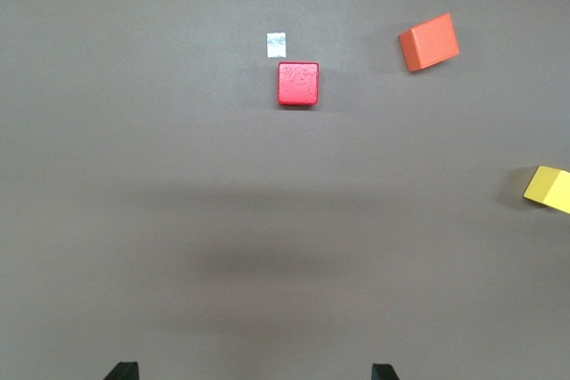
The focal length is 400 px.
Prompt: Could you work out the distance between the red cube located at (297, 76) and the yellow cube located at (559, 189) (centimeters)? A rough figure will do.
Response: 38 cm

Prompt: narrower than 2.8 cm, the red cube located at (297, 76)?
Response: no

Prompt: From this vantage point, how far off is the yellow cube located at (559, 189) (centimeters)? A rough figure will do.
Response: 52 cm

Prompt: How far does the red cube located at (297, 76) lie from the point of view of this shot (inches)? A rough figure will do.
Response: 19 in

